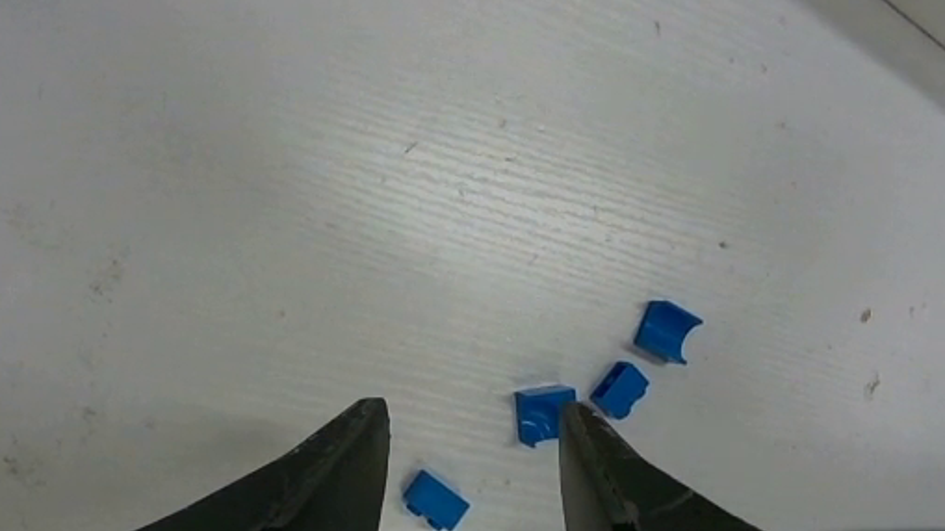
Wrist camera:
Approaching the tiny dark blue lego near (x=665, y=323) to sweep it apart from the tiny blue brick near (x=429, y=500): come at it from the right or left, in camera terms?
left

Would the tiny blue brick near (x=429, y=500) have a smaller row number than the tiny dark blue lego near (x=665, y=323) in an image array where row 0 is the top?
no

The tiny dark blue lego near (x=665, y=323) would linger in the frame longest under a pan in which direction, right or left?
right

